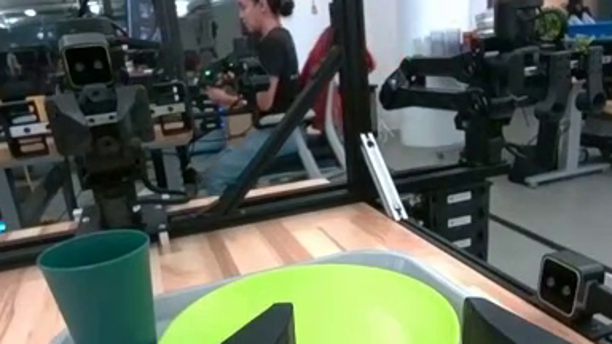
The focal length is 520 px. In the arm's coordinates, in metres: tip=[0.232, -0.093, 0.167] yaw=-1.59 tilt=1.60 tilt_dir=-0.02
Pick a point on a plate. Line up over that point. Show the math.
Plate: pixel (378, 330)
Spot straight below the gripper: below the picture
Offset right in the picture ≈ 0.017 m
Offset up in the picture ≈ 0.296 m
Picture right, in the arm's axes = (cos(yaw), sin(yaw)) = (cos(-1.59), sin(-1.59)) = (-0.019, -1.000)
Picture up, in the arm's axes = (-sin(yaw), cos(yaw)) = (1.000, -0.019)
Move = offset right * picture right + offset up * picture up = 0.017 * (-0.019, -1.000) + 0.296 * (1.000, -0.019) = (0.296, -0.023) m
New position = tip + move = (0.232, -0.093) + (0.296, -0.023) = (0.528, -0.116) m
Distance to move = sqrt(0.296^2 + (-0.023)^2) = 0.297 m
Lined up before the move (within 0.02 m)? 0.297 >= 0.02, so no
